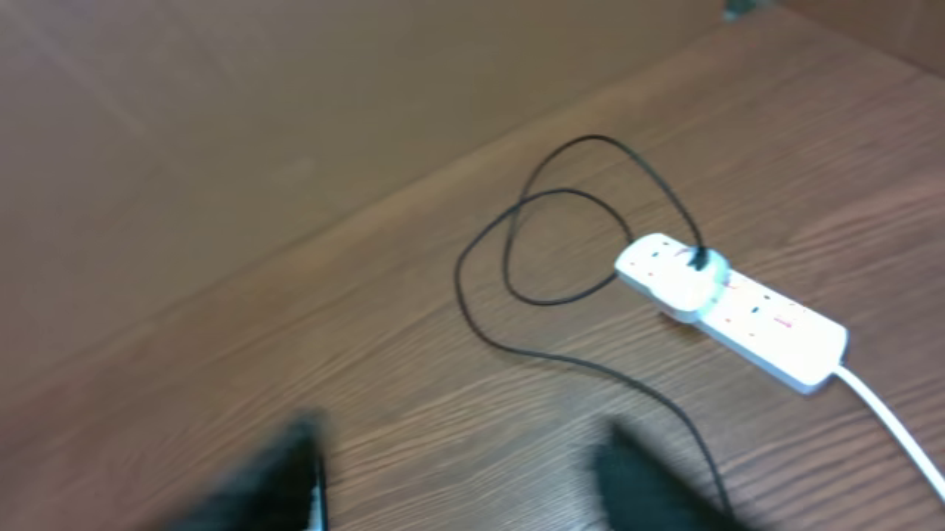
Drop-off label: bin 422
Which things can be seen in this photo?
A white power strip with a white cable, a plug with a black cord, a wood-grain surface and blurry dark gripper fingers are in view.
Distance from the end of the fingers to the point located at [739, 301], please. (Unit: inches)
16.9
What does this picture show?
It shows a wood-grain surface seen from above, with a looping dark cord plugged into a pale multi-socket extension and blurry gripper tips at the bottom edge.
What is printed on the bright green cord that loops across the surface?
The looping cord is black, not green.
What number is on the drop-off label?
Bin 422
